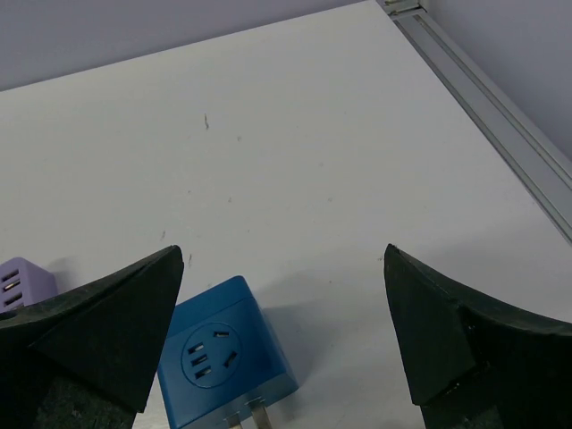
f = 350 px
Is the plug seen at column 223, row 370 leftward or rightward of the gripper? Reply in plain English.
Answer:
From what I can see, left.
distance from camera to the plug seen at column 223, row 370? Use cm. Reply in plain English.
Answer:
It's 16.9 cm away.
